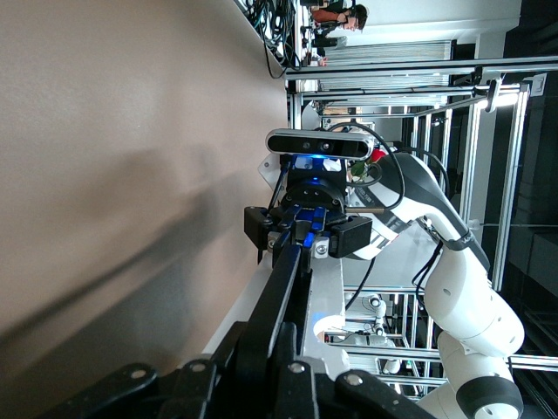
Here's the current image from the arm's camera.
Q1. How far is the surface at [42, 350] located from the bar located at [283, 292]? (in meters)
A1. 0.173 meters

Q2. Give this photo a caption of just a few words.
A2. White robot arm beside metal framing

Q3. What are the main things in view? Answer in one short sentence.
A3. A white robot arm, black gripper parts, a camera, cables, metal framing and a person in a cap are in view.

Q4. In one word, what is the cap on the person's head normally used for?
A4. Wearing

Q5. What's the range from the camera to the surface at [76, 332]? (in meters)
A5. 0.249 meters

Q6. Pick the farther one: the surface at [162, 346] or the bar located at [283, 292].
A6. the surface at [162, 346]

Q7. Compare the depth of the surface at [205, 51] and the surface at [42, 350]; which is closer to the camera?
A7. the surface at [42, 350]

